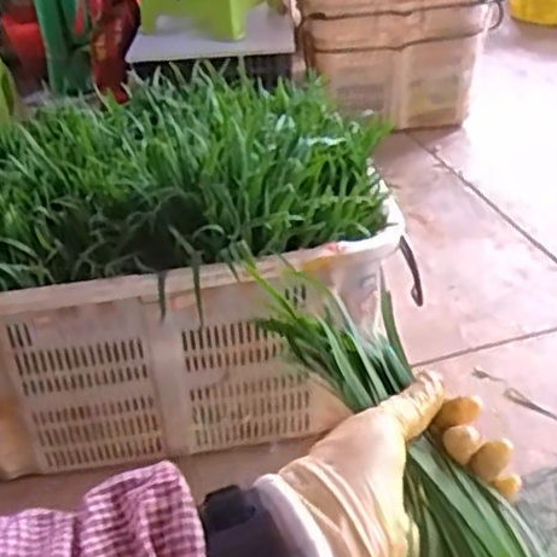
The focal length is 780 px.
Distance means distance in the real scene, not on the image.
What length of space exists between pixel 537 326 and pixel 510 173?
0.52 meters

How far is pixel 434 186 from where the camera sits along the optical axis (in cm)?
185.4

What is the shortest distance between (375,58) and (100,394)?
1.18m

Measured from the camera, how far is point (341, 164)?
108.3 cm

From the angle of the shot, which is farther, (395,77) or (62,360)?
(395,77)

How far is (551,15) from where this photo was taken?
2535 millimetres

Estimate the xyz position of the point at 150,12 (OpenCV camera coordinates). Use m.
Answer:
(-0.325, -0.676, 1.945)

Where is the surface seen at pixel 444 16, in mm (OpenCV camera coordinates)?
(378, -604, 1829)

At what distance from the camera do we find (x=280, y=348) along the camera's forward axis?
3.635 feet

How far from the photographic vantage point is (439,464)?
446 mm

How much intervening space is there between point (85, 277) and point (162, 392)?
0.21 metres

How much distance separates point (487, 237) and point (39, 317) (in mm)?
974

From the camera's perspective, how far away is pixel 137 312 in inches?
39.22

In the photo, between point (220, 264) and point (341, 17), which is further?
point (341, 17)

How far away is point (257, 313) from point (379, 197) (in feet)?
0.74

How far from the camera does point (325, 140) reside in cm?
106.9

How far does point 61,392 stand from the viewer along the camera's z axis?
1052 millimetres

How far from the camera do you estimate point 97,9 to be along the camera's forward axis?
6.673 ft

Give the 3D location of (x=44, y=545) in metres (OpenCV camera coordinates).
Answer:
(-0.114, 0.129, 0.375)

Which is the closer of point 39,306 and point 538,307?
point 39,306

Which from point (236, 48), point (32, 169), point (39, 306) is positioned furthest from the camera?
point (236, 48)

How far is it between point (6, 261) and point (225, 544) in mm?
681

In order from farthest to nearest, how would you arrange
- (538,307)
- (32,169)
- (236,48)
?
1. (236,48)
2. (538,307)
3. (32,169)
